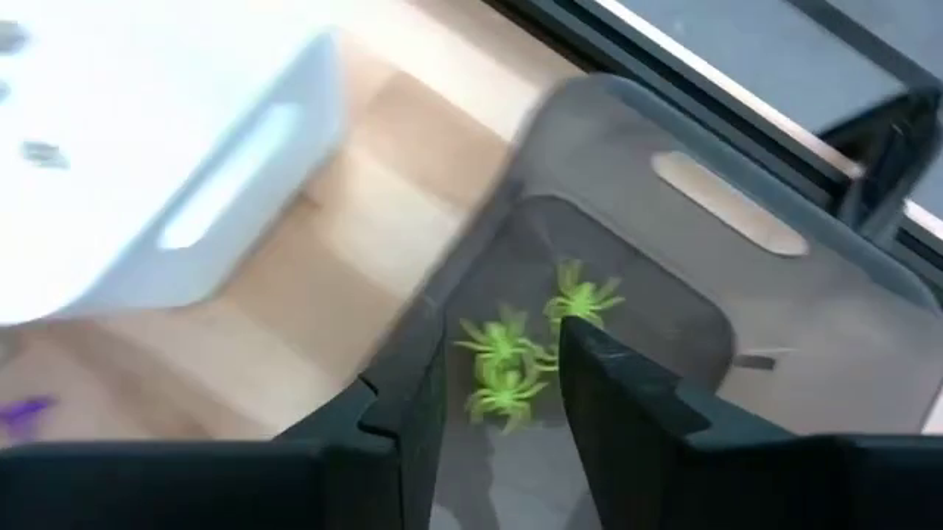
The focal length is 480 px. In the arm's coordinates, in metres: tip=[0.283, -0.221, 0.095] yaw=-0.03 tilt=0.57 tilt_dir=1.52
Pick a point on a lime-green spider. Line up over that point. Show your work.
Lime-green spider: at (509, 390)
Going straight down, the gripper lands at: (491, 353)
Offset right in the picture ≈ 0.006 m
Offset up in the picture ≈ -0.015 m
Picture right, in the arm's axes = (cos(yaw), sin(yaw)) = (cos(-0.03), sin(-0.03)) = (1.000, -0.030)
Picture up, in the arm's axes = (-sin(yaw), cos(yaw)) = (0.030, 1.000)
Move = offset right * picture right + offset up * picture up = 0.006 * (1.000, -0.030) + (-0.015) * (0.030, 1.000) = (0.006, -0.015) m
Goal = tip + move = (0.283, -0.221) + (0.006, -0.015) = (0.289, -0.236) m
Length of the move = sqrt(0.006^2 + (-0.015)^2) = 0.016 m
Already lined up (within 0.02 m)? 0.016 < 0.02, so yes
